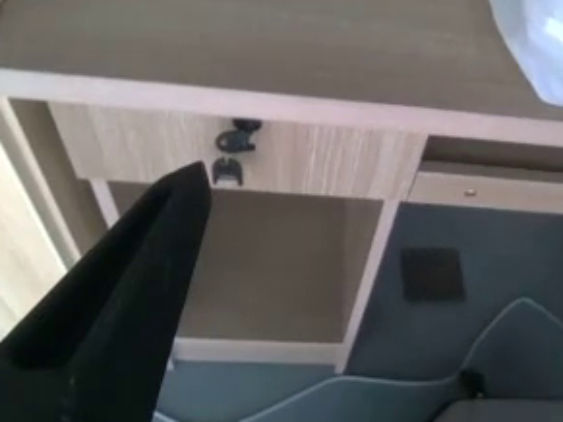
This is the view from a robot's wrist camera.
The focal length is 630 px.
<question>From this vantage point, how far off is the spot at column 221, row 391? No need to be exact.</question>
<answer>95cm.</answer>
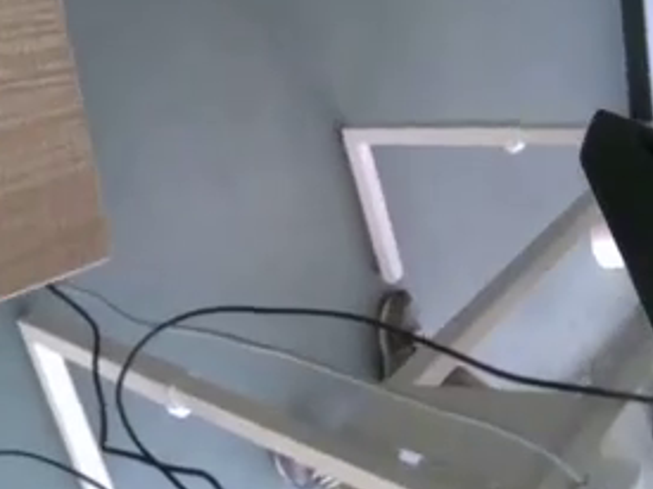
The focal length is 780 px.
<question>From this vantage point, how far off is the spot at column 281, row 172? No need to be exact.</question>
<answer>136cm.</answer>
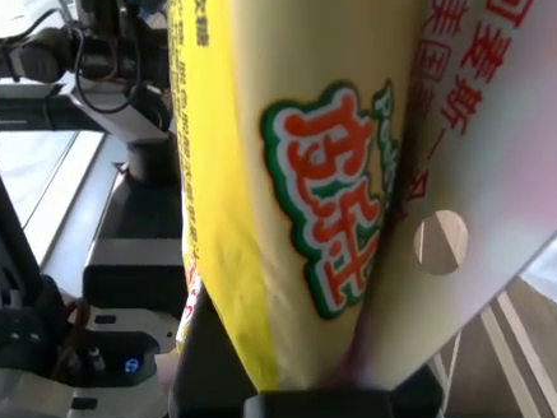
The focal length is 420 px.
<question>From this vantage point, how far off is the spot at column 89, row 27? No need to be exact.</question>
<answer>49cm.</answer>
